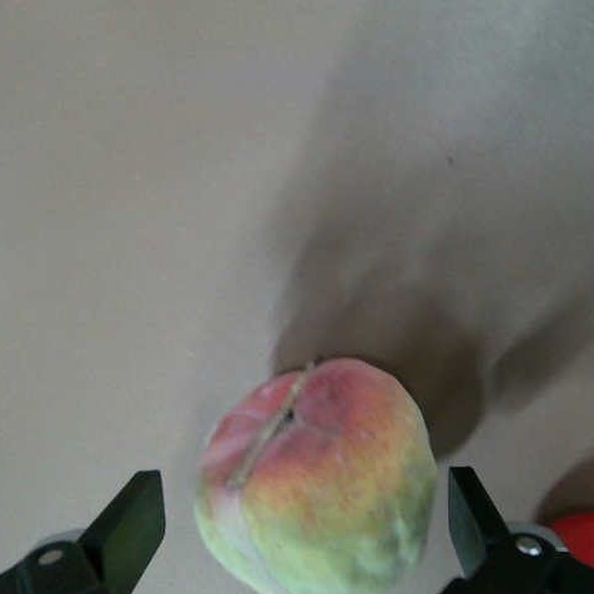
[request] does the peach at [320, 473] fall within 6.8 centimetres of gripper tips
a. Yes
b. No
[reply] a. Yes
